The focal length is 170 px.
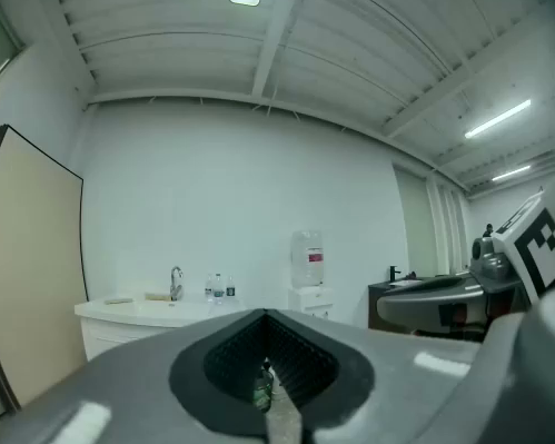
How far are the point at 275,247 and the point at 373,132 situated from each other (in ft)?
6.677

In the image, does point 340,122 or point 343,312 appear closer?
point 343,312

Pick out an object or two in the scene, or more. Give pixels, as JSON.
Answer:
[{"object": "cabinet", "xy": [117, 335]}]

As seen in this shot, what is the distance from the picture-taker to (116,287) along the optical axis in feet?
3.038

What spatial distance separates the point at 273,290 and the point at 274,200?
0.776 m

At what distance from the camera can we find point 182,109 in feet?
4.543

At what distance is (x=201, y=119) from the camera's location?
56.10 inches

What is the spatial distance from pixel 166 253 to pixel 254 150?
1191 mm

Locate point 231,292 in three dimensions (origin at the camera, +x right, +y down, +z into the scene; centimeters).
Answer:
(-31.8, 49.8, 110.2)

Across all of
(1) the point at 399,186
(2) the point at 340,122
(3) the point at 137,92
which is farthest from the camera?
(1) the point at 399,186

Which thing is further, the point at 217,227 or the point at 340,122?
the point at 340,122

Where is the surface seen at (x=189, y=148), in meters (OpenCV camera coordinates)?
(-0.784, -0.673, 1.330)

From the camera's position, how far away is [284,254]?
4.643 ft

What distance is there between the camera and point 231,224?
4.339 ft

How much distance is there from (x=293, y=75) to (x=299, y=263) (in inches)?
70.46

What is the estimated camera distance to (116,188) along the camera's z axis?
1054mm

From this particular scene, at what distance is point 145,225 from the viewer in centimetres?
109.6

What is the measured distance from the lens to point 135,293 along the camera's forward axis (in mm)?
974
